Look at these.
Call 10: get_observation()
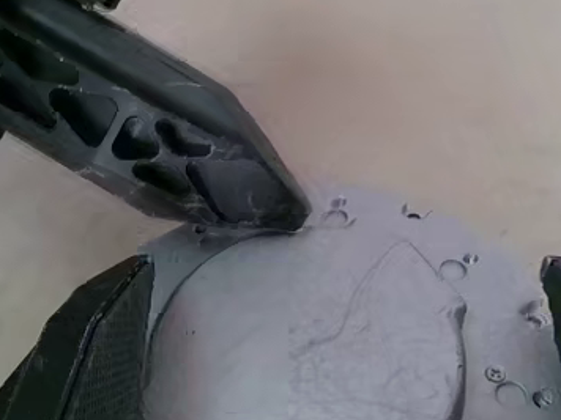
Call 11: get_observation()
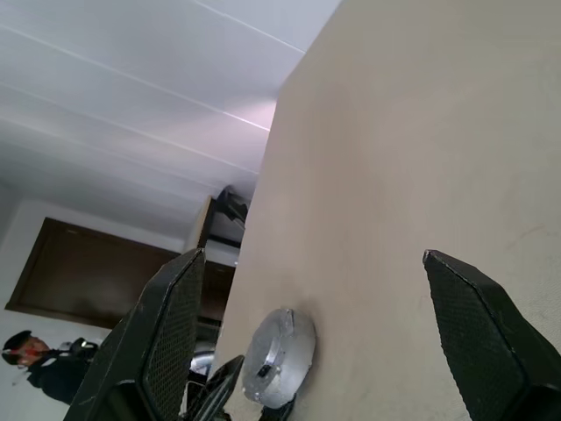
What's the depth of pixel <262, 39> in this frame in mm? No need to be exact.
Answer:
approx. 778 millimetres
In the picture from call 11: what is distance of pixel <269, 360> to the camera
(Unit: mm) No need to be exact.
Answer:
approx. 296 millimetres
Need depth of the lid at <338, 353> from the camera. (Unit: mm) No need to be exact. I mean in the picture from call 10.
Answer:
approx. 99 millimetres
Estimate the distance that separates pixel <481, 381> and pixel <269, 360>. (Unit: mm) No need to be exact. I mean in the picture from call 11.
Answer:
approx. 246 millimetres
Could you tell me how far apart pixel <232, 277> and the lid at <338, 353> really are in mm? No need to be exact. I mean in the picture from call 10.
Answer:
approx. 22 millimetres
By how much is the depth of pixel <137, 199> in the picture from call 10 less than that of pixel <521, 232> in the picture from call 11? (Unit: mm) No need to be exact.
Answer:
43 millimetres
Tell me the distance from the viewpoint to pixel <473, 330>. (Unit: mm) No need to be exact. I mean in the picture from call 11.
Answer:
approx. 77 millimetres
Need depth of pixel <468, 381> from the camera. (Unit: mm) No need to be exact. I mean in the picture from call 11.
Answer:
approx. 79 millimetres
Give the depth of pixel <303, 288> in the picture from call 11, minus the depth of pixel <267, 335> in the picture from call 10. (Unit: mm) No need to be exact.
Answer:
257 millimetres
